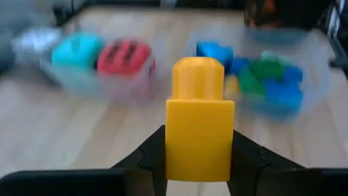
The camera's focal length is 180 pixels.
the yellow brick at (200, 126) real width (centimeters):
3.2
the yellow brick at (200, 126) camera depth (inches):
3.2
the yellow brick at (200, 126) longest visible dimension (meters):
0.059
